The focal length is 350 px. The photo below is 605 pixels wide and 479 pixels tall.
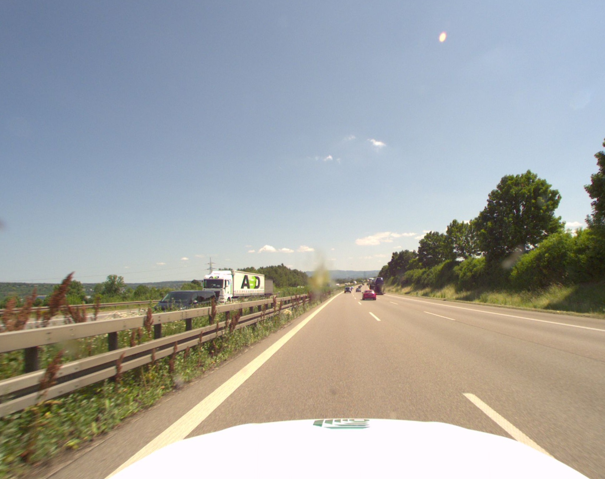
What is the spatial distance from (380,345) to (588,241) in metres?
27.3

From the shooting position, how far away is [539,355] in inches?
279

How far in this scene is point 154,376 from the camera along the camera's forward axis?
5.51 metres

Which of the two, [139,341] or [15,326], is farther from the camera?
[139,341]

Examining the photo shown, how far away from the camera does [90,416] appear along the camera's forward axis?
377cm

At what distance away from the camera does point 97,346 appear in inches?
241

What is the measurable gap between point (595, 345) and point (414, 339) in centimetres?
473

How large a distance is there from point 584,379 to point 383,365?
3435 mm

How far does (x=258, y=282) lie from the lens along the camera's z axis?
49566 mm

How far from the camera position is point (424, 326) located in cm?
1352

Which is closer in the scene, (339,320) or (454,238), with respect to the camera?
(339,320)

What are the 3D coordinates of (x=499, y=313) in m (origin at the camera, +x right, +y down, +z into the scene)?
(11.78, 4.34, 19.13)

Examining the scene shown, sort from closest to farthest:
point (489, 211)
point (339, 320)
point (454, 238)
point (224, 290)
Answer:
point (339, 320) < point (224, 290) < point (489, 211) < point (454, 238)

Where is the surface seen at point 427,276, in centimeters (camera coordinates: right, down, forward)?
(2812, 816, 7436)

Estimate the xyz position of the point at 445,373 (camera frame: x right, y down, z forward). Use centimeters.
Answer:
(258, 237, 572)

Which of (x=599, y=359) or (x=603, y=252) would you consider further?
(x=603, y=252)

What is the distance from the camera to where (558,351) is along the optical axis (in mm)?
7467

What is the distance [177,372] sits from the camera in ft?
19.2

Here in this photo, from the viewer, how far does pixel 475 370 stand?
588 centimetres

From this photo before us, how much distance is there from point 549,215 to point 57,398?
45.7 meters

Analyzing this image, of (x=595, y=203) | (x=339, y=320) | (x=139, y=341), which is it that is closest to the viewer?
(x=139, y=341)

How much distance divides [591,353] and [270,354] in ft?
24.6

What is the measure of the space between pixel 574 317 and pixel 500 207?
1088 inches
